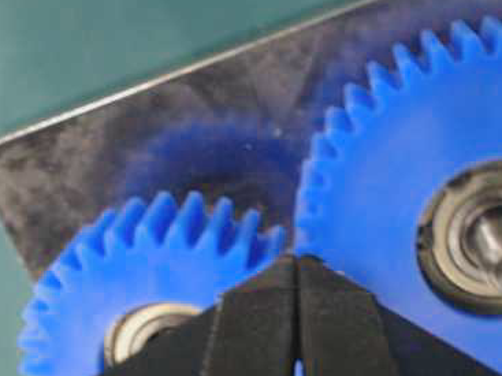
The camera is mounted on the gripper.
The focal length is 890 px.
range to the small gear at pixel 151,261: 7.0 inches
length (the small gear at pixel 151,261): 2.1 inches
